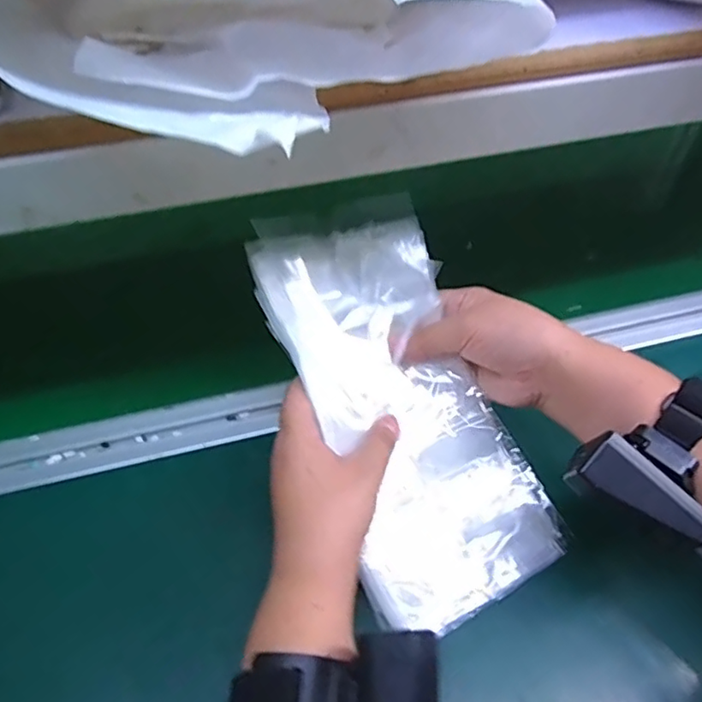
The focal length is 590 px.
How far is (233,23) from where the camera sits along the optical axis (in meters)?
0.312

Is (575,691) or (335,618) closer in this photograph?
(335,618)

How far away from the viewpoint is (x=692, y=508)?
0.298 meters

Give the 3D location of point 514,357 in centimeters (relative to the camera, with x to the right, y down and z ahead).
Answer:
(10.1, 0.4, 36.1)

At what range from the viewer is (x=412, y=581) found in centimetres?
34.6

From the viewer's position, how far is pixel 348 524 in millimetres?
319

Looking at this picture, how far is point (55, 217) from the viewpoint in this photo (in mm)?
310

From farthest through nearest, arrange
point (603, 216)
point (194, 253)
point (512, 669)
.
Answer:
point (603, 216) → point (194, 253) → point (512, 669)

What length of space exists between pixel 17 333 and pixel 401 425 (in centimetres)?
38.4

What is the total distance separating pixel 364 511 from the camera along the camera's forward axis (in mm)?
327

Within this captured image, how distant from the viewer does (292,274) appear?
388 mm

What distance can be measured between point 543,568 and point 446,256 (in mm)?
298

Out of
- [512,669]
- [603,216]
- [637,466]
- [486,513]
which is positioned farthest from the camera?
[603,216]

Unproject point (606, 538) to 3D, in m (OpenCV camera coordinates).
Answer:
(0.163, 0.119, 0.375)

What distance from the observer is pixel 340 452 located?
1.172 feet

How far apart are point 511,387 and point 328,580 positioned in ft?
0.541

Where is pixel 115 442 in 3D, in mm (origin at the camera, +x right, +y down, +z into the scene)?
(-177, 68, 441)

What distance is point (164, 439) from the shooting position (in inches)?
17.27

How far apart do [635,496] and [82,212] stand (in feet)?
1.058

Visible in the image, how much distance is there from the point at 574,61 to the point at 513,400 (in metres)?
0.200

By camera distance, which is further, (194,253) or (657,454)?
(194,253)

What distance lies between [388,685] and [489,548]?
0.131m

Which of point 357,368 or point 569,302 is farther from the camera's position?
point 569,302
